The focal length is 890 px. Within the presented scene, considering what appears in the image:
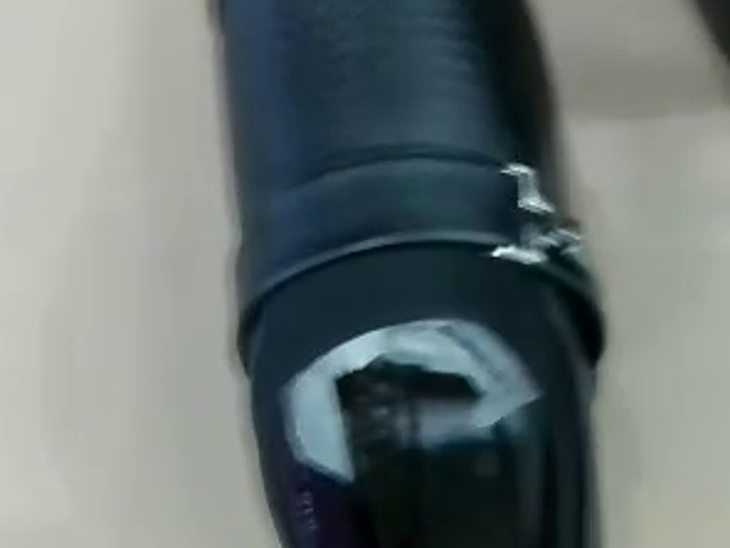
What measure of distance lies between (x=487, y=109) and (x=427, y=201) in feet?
0.102

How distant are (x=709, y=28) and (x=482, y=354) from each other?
0.142 metres

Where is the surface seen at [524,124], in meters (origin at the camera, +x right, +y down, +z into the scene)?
(0.035, -0.034, 0.200)

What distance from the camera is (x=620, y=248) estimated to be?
0.256m

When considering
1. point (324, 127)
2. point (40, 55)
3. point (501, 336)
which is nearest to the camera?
point (501, 336)

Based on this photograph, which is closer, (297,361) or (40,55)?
(297,361)

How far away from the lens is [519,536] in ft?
0.568

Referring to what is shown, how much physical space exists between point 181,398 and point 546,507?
0.138m

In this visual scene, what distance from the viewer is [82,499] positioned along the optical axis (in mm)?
283

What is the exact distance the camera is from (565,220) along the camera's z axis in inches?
7.42

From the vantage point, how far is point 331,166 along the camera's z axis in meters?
0.185

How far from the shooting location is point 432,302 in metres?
0.168

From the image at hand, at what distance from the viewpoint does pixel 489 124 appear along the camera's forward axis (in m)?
0.191

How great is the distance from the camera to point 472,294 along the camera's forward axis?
0.170 m

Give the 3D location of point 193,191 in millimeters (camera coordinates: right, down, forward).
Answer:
(-52, -26, 269)

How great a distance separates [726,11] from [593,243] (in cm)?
7.8

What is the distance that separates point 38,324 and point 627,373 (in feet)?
0.612

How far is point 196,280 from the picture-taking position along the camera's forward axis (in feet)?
0.890

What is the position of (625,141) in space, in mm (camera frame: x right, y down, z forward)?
(75, -40, 253)

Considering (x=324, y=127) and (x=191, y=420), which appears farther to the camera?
(x=191, y=420)

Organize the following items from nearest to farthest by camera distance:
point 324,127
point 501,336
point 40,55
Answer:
point 501,336 → point 324,127 → point 40,55

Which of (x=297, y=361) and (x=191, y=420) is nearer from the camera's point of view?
(x=297, y=361)
